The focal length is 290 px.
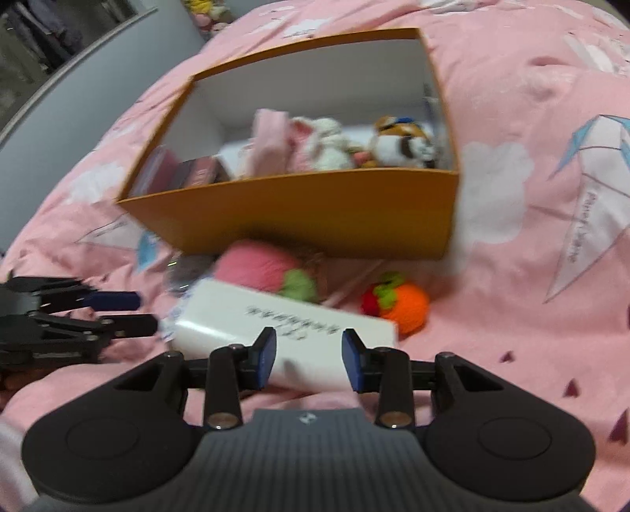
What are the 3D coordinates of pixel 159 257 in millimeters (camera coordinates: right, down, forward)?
(-185, -10, 332)

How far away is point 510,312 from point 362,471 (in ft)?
0.657

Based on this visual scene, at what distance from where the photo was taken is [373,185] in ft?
0.584

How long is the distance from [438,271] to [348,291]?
8.1 centimetres

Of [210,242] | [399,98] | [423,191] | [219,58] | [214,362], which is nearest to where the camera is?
[214,362]

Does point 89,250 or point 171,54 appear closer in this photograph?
point 89,250

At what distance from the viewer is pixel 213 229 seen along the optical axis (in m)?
0.265

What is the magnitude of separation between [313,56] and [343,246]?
9.38 inches

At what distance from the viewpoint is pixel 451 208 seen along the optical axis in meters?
0.180

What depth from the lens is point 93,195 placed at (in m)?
0.336

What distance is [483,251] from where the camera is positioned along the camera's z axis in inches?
8.70

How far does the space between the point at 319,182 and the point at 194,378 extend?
5.52 inches

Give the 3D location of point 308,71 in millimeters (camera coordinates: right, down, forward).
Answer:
(-1, -242, 311)

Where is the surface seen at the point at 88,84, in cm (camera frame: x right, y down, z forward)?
(-123.9, -101.6, 105.7)

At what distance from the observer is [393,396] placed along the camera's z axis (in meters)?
0.067

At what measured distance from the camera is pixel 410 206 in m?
0.188

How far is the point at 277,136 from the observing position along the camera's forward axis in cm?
22.3

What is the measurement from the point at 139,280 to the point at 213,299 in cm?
20.0

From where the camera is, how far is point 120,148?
1.477ft

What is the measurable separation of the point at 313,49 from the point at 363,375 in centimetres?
34.6

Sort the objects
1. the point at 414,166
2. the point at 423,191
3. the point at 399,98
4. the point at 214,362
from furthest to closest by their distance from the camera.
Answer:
the point at 399,98 > the point at 414,166 > the point at 423,191 > the point at 214,362

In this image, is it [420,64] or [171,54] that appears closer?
[420,64]

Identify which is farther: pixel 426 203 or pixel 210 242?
pixel 210 242
